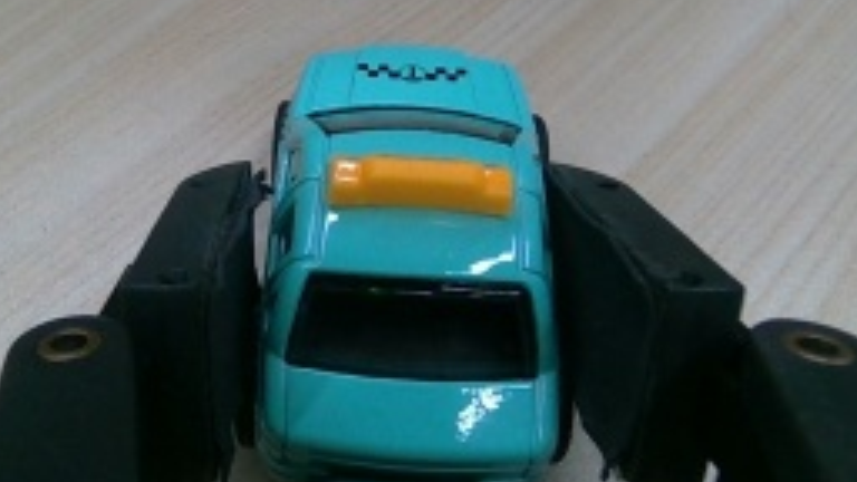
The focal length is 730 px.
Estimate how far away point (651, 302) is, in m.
0.066
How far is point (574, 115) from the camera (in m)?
0.130
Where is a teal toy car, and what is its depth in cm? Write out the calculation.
Location: (410, 426)
Edge pixels: (266, 282), (547, 282)
Size in the image = 547 − 266 = 281 px
Actual size ≈ 3.0 cm
Depth = focal length × actual size / size in the image = 730 × 3.0 / 281 = 7.8 cm
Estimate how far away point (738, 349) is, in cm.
6.7
